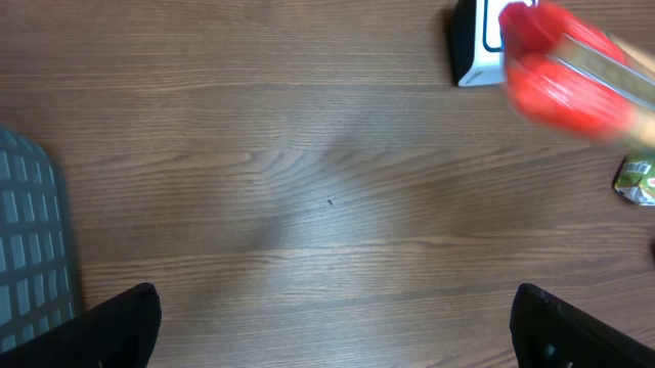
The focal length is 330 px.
Operator: how far ahead along the gripper direction is the grey gridded plastic basket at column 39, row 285
In mm, please. Tell me briefly.
Robot: Around 145 mm to go.
Operator: Which way must you shift to be aligned with the grey gridded plastic basket: left or right? Tell me briefly.
Robot: Left for the grey gridded plastic basket.
